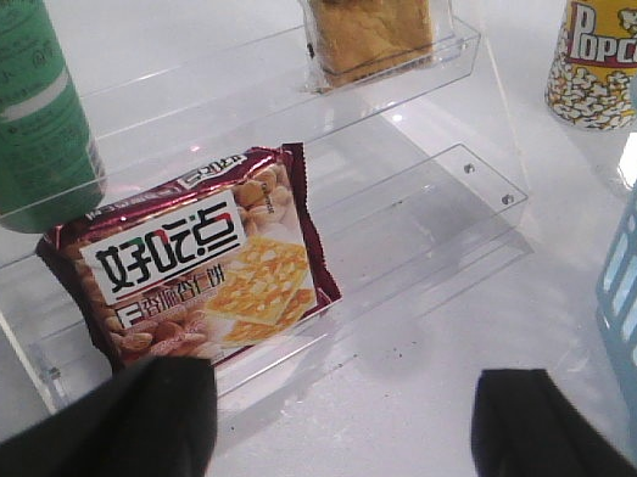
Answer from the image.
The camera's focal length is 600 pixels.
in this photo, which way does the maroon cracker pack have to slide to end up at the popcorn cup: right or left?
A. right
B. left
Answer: A. right
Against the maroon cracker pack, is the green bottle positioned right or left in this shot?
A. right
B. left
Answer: B. left
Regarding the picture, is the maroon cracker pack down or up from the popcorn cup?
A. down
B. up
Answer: A. down
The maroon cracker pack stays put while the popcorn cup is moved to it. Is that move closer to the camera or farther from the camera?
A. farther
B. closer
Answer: B. closer
